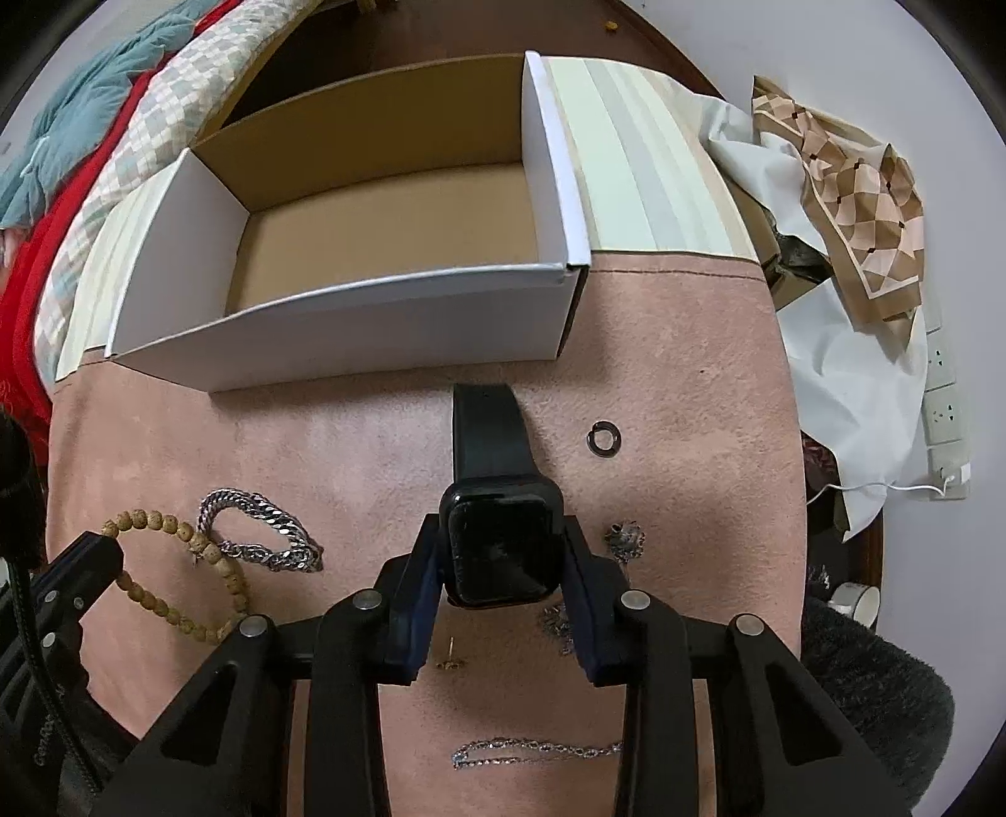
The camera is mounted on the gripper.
The pink cloth @ column 672, row 352 never gets reached by a sideways scan starting at the image centre if the scan goes which way, left or right?

left

Would the NumPy slice img[:, img.shape[1] // 2:] include the part of the pink cloth @ column 672, row 352?

yes

